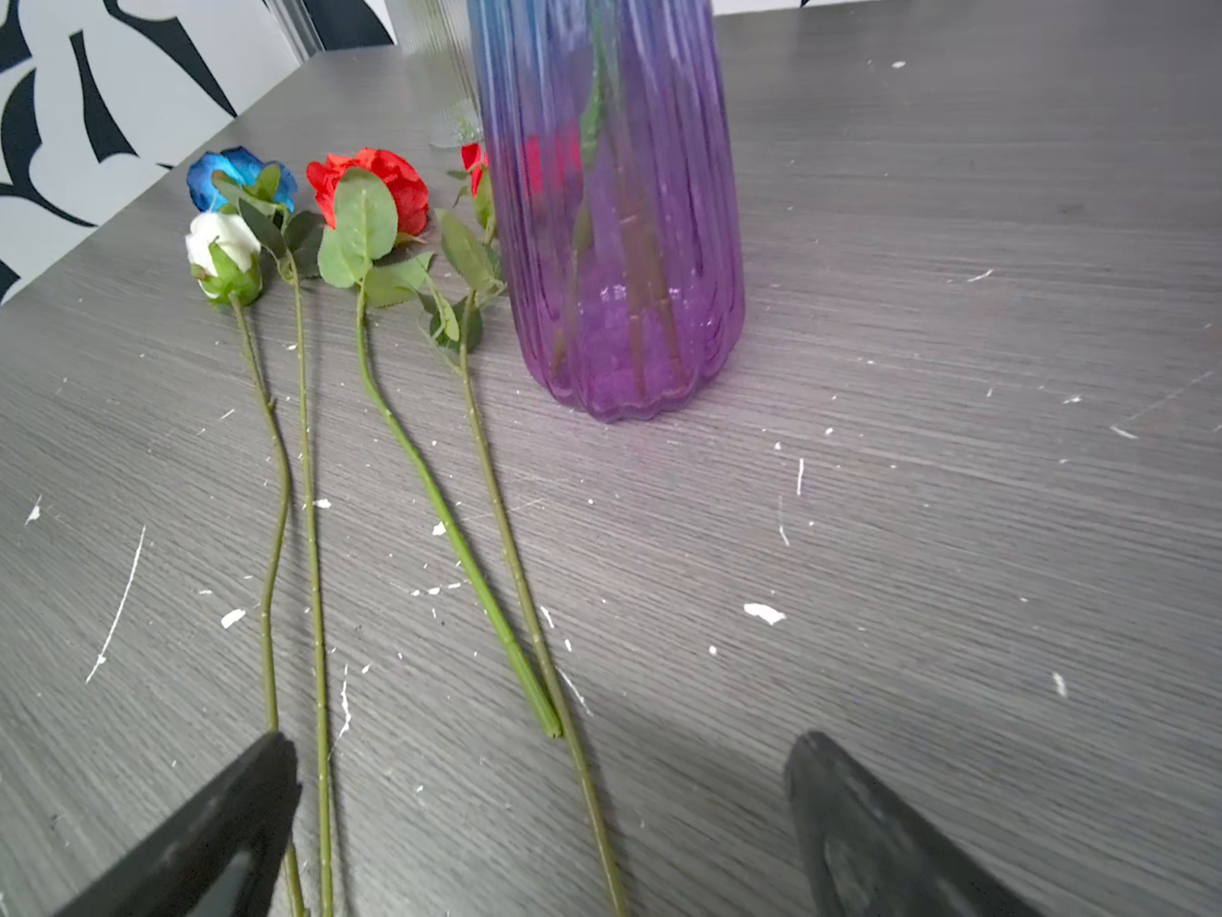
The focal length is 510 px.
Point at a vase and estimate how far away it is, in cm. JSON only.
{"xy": [596, 74], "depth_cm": 16.0}
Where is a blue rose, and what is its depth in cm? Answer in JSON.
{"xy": [234, 160], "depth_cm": 41.2}
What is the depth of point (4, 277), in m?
0.556
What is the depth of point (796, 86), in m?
0.365
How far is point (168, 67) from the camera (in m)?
0.629
